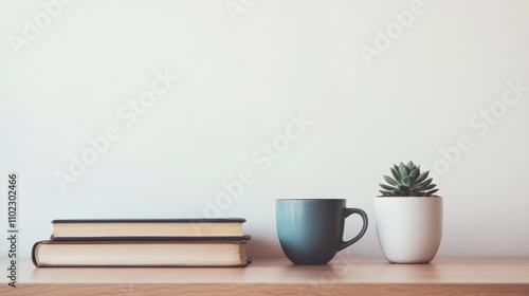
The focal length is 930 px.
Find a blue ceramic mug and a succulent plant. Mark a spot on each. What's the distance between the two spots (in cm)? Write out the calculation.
Blue ceramic mug: at (314, 228), depth: about 114.5 cm
Succulent plant: at (407, 182), depth: about 117.0 cm
Difference in the image plane: about 13.2 cm
Depth difference = 117.0 - 114.5 = 2.5 cm
Distance = sqrt(difference in the image plane^2 + depth difference^2) = sqrt(13.2^2 + 2.5^2) = 13.4 cm
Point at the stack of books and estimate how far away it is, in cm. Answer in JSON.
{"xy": [144, 243], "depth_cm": 112.9}
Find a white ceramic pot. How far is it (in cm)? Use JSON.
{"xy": [408, 227], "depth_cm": 116.0}
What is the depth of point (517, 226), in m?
1.285
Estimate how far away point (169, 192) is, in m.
1.319
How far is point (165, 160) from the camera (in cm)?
132.4
